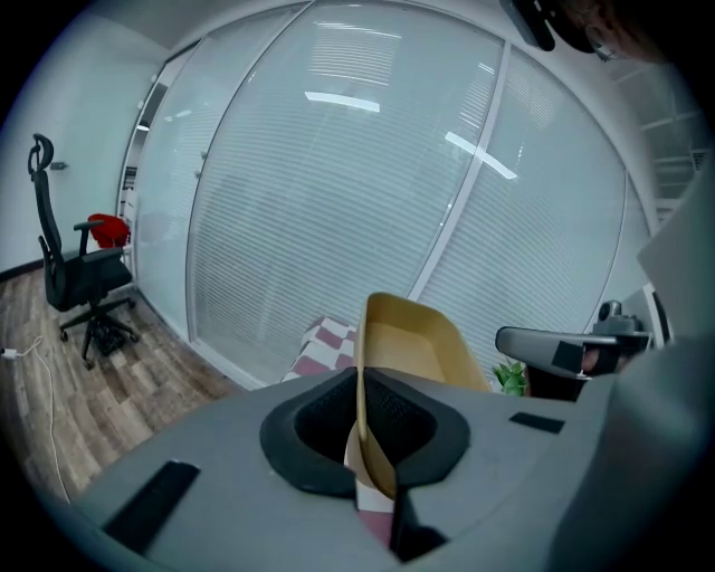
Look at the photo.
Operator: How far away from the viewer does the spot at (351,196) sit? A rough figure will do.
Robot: 514 mm
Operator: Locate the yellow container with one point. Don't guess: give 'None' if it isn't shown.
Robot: (420,342)
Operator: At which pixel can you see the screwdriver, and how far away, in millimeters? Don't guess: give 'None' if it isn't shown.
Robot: None
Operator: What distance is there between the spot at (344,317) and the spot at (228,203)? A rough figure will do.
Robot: 668 mm
